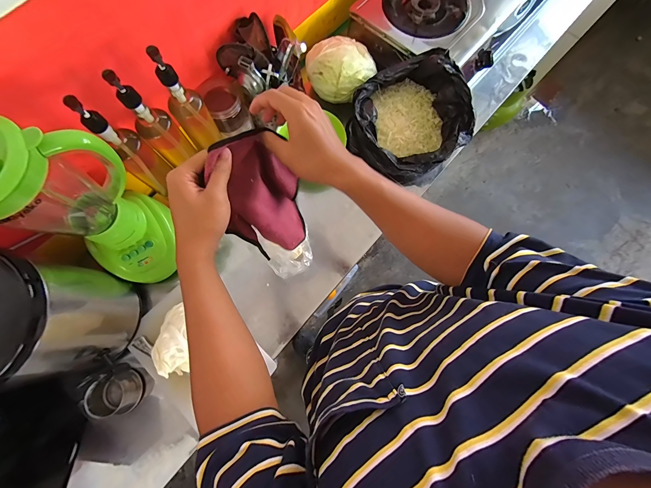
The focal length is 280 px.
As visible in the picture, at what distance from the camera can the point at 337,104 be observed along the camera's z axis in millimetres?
741

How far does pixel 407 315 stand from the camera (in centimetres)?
37.9

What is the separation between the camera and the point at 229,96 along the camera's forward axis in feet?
2.20

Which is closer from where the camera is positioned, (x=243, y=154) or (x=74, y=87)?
(x=243, y=154)

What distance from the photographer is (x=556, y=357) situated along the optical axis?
204 millimetres

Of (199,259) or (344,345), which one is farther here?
(344,345)

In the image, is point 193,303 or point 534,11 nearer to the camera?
point 193,303

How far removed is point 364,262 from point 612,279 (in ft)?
3.89

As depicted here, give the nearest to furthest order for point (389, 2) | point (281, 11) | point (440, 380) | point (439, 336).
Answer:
point (440, 380), point (439, 336), point (281, 11), point (389, 2)

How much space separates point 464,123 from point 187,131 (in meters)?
0.61

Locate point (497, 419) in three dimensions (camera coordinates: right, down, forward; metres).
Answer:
(0.118, 0.121, 0.193)

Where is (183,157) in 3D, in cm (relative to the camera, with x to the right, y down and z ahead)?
(-31.1, -18.9, 61.3)

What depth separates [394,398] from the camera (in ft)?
0.79

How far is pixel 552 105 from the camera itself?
5.433 feet

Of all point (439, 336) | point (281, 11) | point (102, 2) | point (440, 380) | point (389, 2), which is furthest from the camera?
point (389, 2)

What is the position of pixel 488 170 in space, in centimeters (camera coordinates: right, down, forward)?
(90.6, -40.9, 156.2)

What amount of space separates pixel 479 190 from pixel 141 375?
167.7cm

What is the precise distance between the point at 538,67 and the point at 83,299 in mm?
1887

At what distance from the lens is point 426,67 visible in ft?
2.23

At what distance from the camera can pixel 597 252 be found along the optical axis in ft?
4.77

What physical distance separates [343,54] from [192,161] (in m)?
0.54

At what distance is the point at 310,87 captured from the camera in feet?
2.48

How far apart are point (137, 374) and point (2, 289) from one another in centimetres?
31.7
